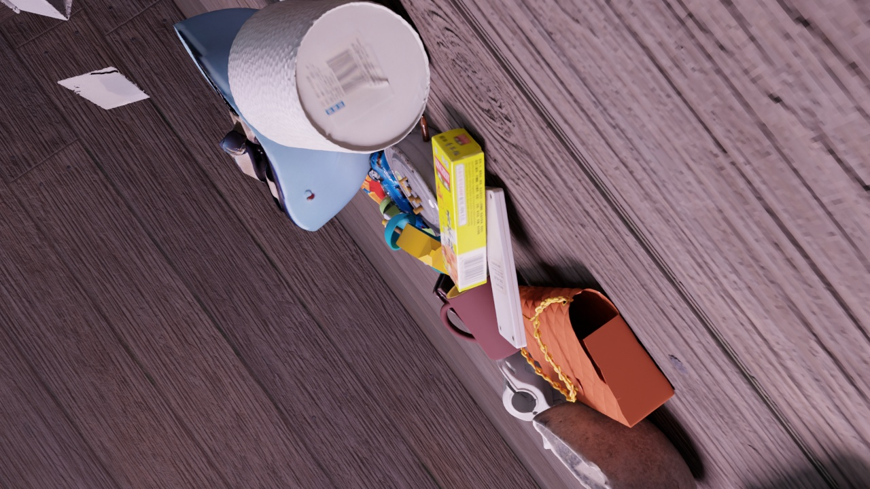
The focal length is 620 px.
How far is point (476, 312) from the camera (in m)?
0.640
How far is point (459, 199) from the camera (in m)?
0.519
